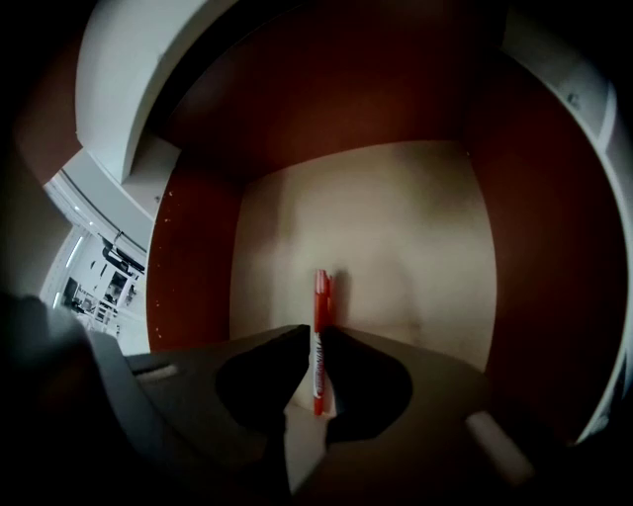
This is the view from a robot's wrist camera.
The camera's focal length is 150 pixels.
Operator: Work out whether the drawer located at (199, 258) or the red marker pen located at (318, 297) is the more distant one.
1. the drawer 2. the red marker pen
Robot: 1.
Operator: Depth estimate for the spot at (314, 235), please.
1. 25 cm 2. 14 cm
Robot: 2.
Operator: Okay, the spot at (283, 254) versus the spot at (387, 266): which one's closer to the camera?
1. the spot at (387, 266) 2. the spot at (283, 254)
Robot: 1.
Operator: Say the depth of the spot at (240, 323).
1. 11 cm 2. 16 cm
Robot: 2.
